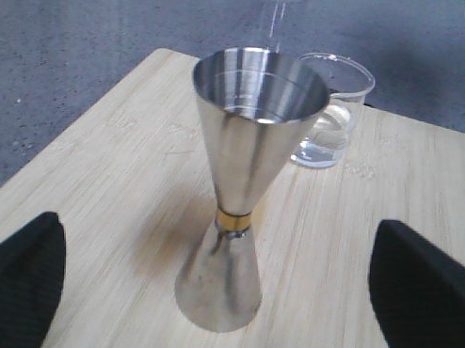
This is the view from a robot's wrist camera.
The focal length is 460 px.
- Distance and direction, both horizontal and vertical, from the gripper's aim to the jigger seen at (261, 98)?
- 1.6 centimetres right; 1.7 centimetres up
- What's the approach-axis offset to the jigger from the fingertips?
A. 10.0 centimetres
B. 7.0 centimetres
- B
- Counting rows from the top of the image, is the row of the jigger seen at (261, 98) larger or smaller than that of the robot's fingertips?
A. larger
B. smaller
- B
